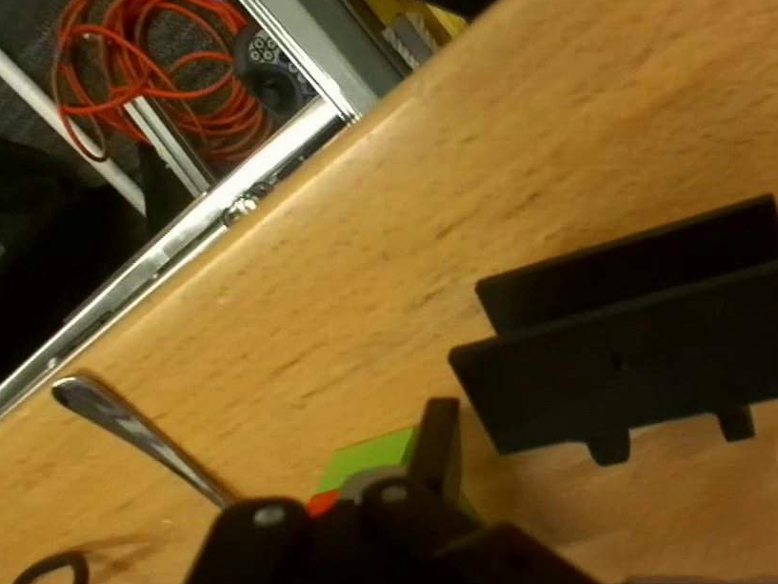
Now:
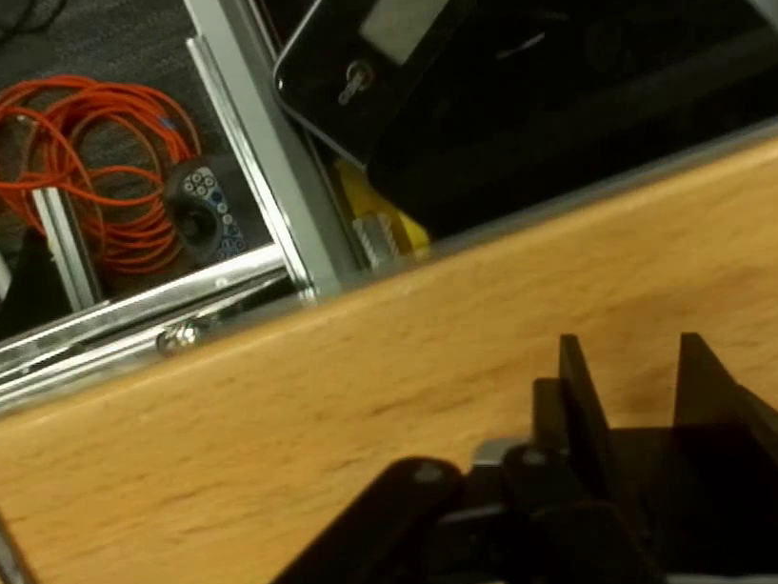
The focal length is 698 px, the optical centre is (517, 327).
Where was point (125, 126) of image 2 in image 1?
[177, 11]
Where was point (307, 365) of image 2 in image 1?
[351, 205]
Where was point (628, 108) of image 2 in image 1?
out of view
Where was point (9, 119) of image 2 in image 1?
[78, 40]
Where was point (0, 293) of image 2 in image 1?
[140, 210]
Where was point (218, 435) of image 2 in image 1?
[296, 300]
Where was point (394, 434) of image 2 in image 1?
[468, 255]
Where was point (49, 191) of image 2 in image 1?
[138, 100]
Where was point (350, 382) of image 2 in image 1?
[402, 211]
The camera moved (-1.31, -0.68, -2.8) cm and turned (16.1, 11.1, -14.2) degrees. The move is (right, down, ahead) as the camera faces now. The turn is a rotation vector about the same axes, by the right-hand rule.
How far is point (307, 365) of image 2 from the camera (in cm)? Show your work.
In image 1: (351, 205)
Lens distortion: small
Corrected for the turn = (351, 205) rotated by (-16.1, -11.1, 14.2) degrees = (217, 344)
Shift in x = 217 − 307 = -90 px
Pixels from centre = 217 − 517 = -300 px
Depth = (focal length × move right − pixels from centre × move ahead) / shift = (698 × (-1.31) − (-300) × (-2.8)) / (-90) = (-914.38 − 840) / (-90) = -1754.38 / (-90) = 19.5 cm
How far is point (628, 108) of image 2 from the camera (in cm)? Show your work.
In image 1: out of view, so can't triangulate
Estimated depth ≈ 28.3 cm
